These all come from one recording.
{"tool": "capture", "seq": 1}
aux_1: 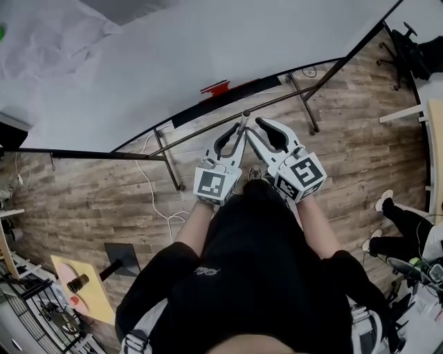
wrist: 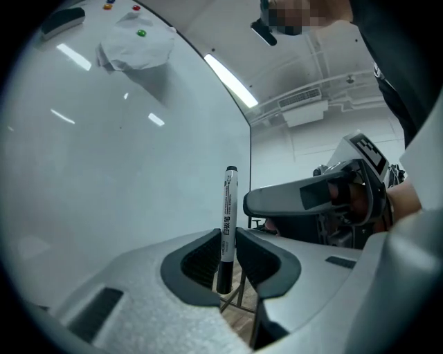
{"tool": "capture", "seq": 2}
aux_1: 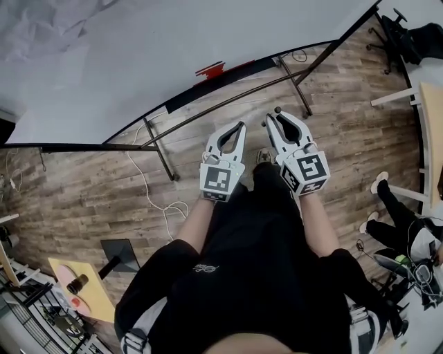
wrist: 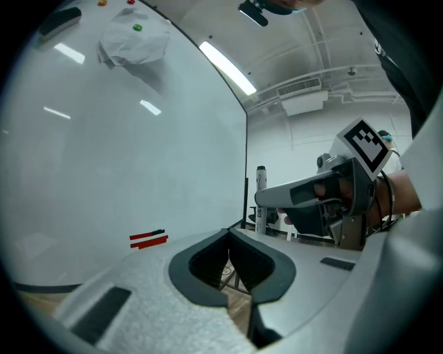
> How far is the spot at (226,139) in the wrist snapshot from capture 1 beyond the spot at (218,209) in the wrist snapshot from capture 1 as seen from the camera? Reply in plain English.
Looks like 82 millimetres.
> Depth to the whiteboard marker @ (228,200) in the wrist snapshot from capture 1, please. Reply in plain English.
118 millimetres, roughly.
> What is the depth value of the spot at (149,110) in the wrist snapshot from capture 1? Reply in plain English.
Close to 189 millimetres.
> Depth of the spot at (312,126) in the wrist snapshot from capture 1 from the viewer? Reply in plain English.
Close to 2056 millimetres.
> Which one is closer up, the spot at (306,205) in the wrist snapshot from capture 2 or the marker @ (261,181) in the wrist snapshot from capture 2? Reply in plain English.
Closer: the spot at (306,205) in the wrist snapshot from capture 2
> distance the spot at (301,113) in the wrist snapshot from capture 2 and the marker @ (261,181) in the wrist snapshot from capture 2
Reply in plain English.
Straight line: 3240 millimetres.
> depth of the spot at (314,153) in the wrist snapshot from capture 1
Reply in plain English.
1985 millimetres or so.
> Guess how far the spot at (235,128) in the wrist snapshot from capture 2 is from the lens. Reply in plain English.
Looks like 648 millimetres.
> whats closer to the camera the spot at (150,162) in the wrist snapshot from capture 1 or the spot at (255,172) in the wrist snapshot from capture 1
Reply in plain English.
That's the spot at (150,162) in the wrist snapshot from capture 1.
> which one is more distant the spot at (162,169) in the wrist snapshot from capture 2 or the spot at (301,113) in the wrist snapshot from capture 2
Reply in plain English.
It would be the spot at (301,113) in the wrist snapshot from capture 2.
